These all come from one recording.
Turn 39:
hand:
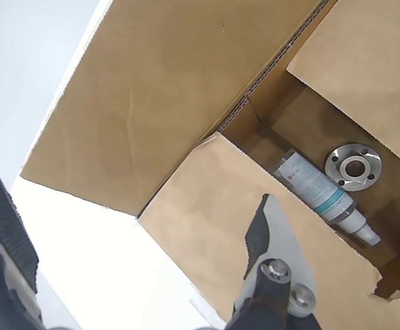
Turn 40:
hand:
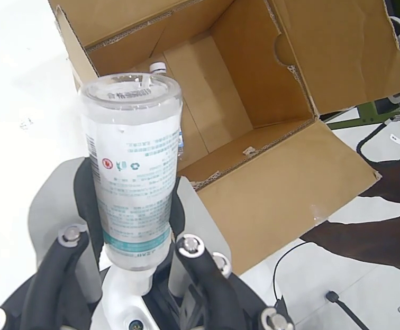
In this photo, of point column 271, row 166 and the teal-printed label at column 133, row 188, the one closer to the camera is the teal-printed label at column 133, row 188.
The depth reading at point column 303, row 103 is 452 mm.
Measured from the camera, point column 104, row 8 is 292 mm away.
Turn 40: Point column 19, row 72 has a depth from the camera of 396 mm.
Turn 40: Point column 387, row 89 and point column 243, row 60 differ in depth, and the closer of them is point column 387, row 89.
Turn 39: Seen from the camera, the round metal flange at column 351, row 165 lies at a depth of 345 mm.
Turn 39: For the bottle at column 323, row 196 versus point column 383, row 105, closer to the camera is point column 383, row 105.
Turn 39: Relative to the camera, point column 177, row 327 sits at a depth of 411 mm.
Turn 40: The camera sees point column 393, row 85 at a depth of 373 mm.
